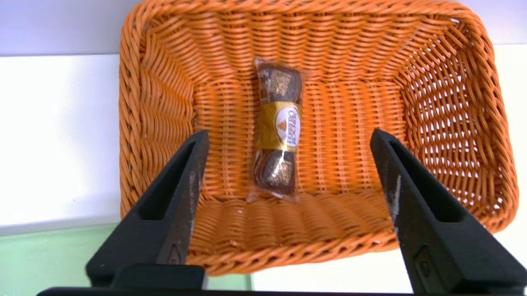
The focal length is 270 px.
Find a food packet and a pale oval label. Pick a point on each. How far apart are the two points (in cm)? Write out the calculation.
Food packet: at (280, 78), depth ~ 24.0 cm
Pale oval label: at (288, 116), depth ~ 23.2 cm
Offset across the image ~ 3.6 cm
Depth offset = 24.0 - 23.2 = 0.8 cm
Distance = sqrt(offset across the image**2 + depth offset**2) = sqrt(3.6**2 + 0.8**2) = 3.7 cm
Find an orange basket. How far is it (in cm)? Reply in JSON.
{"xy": [396, 54], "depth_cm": 26.4}
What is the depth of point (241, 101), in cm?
27.1
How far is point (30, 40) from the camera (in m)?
0.242
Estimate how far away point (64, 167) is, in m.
0.250
